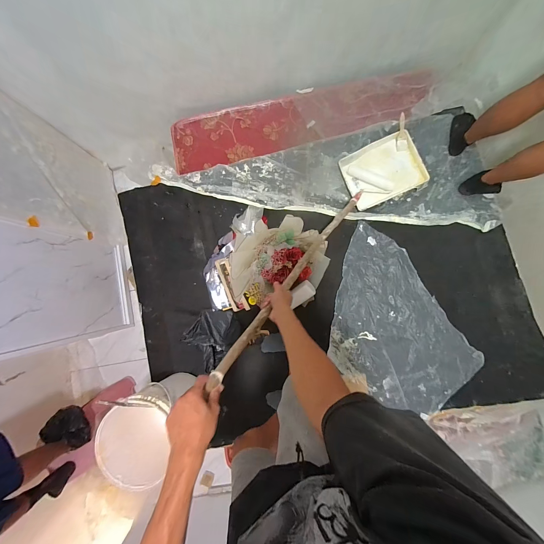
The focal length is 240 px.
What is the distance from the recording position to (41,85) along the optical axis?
47.80 inches

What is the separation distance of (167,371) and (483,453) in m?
1.822

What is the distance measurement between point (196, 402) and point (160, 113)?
1694mm

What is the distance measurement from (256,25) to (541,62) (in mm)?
1403

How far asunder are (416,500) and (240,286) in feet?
3.209

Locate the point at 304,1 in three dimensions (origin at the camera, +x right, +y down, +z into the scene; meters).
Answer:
(0.157, -1.313, 1.175)

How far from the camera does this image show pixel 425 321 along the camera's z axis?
1155 mm

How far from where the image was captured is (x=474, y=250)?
3.750 feet

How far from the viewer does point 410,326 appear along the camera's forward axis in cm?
116.1

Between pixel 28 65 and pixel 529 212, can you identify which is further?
pixel 529 212

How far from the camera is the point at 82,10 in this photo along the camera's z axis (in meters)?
1.011

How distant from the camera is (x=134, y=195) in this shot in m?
1.379

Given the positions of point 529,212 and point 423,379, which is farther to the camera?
point 529,212

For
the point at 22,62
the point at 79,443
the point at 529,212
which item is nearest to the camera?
the point at 22,62

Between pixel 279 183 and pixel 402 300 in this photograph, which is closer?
pixel 402 300

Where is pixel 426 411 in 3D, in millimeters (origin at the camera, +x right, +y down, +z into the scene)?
(703, 634, 1096)

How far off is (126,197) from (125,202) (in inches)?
1.11

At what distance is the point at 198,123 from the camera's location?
1466 mm

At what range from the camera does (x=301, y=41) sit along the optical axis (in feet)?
4.240

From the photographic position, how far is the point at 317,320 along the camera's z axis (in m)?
1.212

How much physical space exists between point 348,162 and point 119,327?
1.947m

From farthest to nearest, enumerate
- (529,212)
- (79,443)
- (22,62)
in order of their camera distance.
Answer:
(529,212) > (79,443) > (22,62)

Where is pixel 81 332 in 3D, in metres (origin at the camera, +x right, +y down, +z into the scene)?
(-1.105, 0.349, 1.403)
